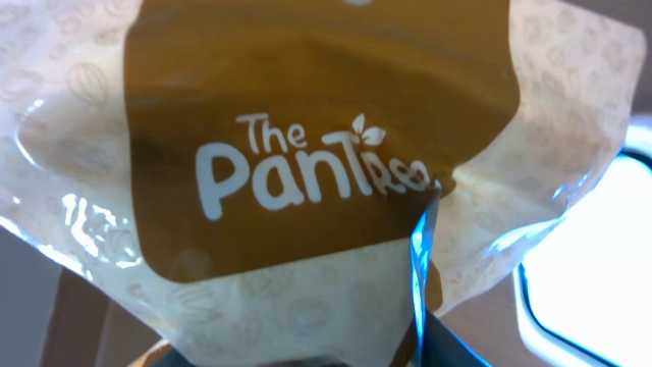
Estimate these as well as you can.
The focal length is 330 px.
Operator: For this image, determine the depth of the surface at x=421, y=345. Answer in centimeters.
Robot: 6.5 centimeters
